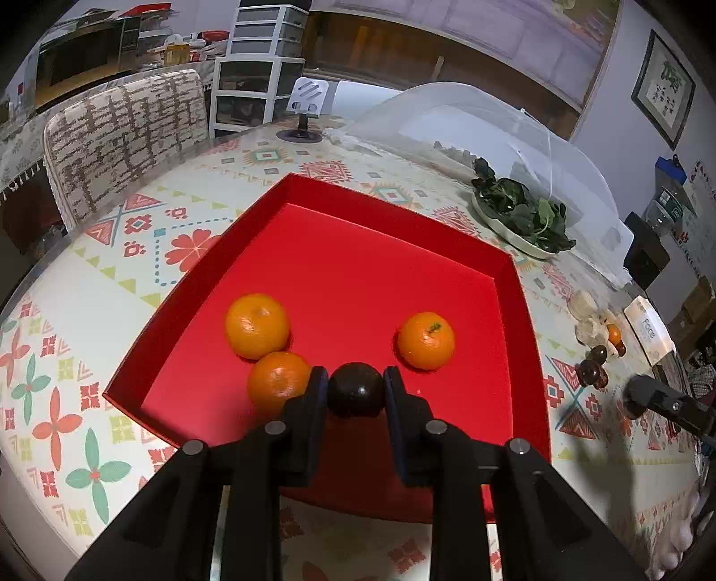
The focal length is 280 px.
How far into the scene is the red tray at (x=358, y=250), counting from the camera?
It's 23.5 centimetres away.
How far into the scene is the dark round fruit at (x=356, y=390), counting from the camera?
It's 11.3 centimetres away.
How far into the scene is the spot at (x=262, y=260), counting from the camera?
It's 19.9 centimetres away.
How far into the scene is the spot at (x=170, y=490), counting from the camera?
It's 4.9 centimetres away.
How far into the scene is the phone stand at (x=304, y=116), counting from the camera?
It's 37.4 centimetres away.
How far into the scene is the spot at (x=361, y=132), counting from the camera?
It's 42.3 centimetres away.
